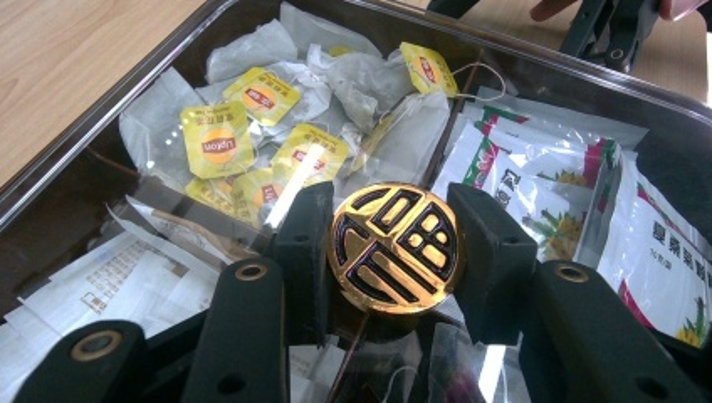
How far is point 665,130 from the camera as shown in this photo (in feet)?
0.524

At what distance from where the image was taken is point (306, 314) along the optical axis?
79mm

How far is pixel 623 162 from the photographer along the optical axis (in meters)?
0.136

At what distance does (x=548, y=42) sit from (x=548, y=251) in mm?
188

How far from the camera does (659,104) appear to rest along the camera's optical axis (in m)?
0.155

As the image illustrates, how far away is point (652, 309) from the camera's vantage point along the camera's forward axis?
120 mm

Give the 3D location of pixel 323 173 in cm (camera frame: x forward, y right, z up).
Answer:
(16.2, -1.5, 1.2)

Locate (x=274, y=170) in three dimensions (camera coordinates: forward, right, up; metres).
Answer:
(0.157, -0.035, 0.013)

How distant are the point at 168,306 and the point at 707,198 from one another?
22.1 centimetres

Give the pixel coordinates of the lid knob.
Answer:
(392,247)

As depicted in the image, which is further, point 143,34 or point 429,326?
point 143,34

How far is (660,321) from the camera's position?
0.394 feet

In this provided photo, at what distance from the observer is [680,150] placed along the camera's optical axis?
0.160m

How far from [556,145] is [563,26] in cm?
15.4

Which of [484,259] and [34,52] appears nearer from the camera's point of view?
[484,259]

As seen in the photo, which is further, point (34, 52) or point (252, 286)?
point (34, 52)

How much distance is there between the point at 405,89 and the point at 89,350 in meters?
0.150

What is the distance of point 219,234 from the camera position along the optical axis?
0.128 meters
